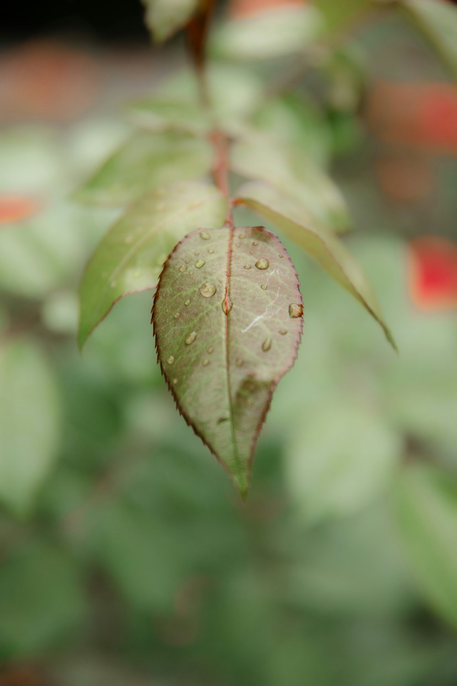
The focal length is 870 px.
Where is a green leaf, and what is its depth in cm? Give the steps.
Position in the image: (229, 342)
Endpoints: (229, 230), (241, 494)
Span in pixels = √((241 - 229)² + (494 - 230)²) = 264 px
Real span ≈ 3.7 cm
Depth = focal length · real span / span in pixels = 870 · 3.7 / 264 = 12.2 cm
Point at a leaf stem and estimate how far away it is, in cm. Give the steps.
Position in the image: (222, 170)
Endpoints: (217, 130), (229, 227)
Span in pixels = √((229 - 217)² + (227 - 130)²) = 98 px
Real span ≈ 1.9 cm
Depth = focal length · real span / span in pixels = 870 · 1.9 / 98 = 16.9 cm
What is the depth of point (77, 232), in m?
0.22
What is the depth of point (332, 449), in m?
0.20
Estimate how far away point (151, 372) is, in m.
0.20
